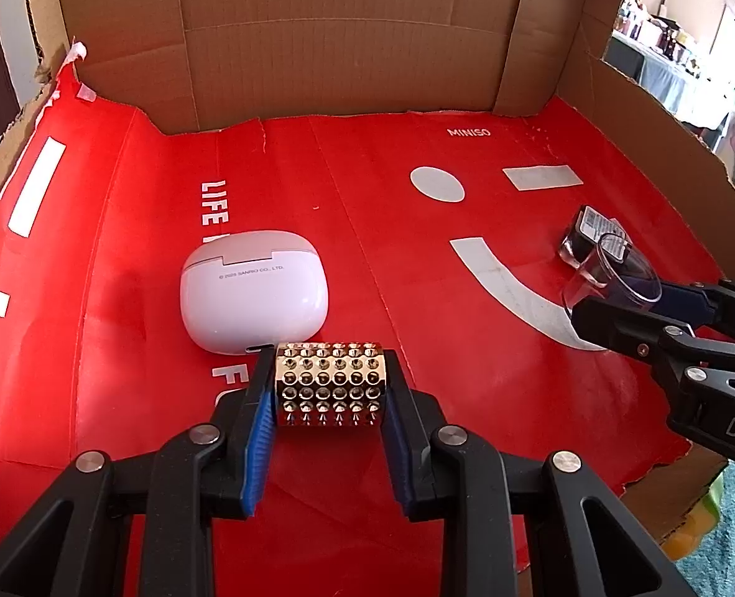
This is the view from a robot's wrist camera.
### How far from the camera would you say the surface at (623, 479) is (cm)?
12 cm from the camera.

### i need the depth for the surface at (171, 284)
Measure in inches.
Around 6 in.

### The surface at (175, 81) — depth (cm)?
I'd say 17 cm.

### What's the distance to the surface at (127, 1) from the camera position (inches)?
Depth: 5 in.

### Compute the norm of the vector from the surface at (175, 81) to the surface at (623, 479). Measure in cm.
Looks like 29 cm.

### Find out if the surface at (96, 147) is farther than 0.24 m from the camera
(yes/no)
No

